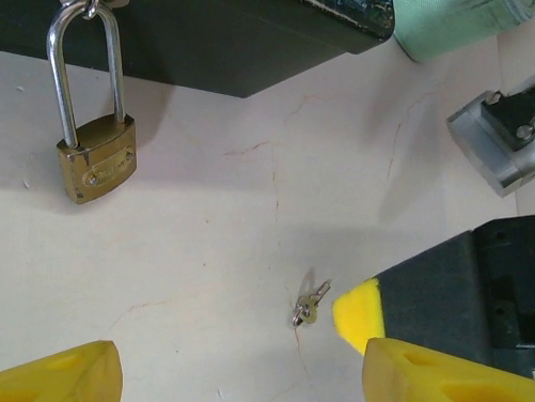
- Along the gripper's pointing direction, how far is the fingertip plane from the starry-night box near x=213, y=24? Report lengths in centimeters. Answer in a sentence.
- The approach depth from the fingertips to the starry-night box near x=213, y=24 is about 8.8 cm.
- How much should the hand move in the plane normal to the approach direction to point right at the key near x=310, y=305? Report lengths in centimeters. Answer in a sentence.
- To line the gripper up with the key near x=310, y=305 in its own frame, it should move 4.2 cm to the right and 9.0 cm down.
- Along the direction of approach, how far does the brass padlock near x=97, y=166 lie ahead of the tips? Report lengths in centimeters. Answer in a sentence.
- Ignoring sideways offset, the brass padlock near x=97, y=166 is ahead of the fingertips along the approach axis by 7.3 cm.
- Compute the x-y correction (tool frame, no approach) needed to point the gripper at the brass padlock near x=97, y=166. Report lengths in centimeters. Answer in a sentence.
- For the TCP to aim directly at the brass padlock near x=97, y=166, the required in-plane correction is 5.2 cm to the left and 1.9 cm up.
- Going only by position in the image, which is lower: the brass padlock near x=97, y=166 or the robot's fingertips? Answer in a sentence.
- The robot's fingertips are lower in the image.
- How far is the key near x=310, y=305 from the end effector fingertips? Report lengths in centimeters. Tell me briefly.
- Distance from the fingertips to the key near x=310, y=305: 16.3 cm.
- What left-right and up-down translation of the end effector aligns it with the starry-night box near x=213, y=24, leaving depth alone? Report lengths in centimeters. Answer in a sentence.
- The lateral and vertical move bringing the gripper in line with the starry-night box near x=213, y=24 is 1.0 cm to the left and 6.5 cm up.
